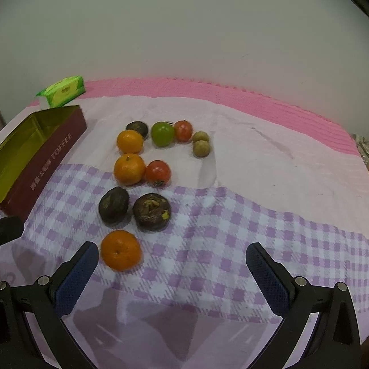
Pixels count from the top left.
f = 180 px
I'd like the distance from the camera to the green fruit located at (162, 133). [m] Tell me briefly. Estimated at 0.244 meters.
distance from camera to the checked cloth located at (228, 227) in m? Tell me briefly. About 0.175 meters from the camera.
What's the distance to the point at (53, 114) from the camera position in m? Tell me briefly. Roughly 0.276 meters.
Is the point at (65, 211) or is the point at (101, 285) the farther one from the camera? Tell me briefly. The point at (65, 211) sits farther back.
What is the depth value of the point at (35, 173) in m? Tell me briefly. About 0.179 meters.
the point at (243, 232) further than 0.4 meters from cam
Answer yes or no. No
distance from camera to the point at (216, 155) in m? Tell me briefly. It's about 0.250 meters away.
